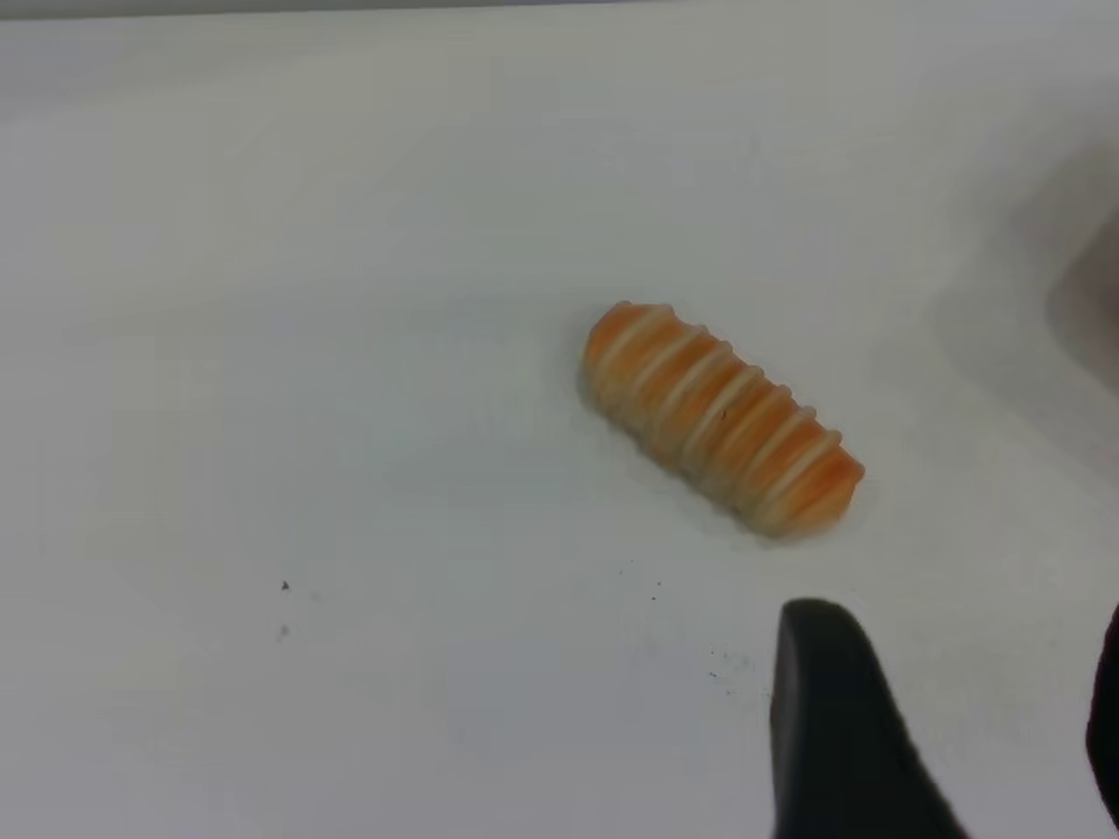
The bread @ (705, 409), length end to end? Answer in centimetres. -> Best guess, 14.5 centimetres.
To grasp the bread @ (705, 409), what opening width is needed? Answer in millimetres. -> About 61 millimetres, judging by the image.
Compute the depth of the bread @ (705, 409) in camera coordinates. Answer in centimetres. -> 49.2 centimetres or so.
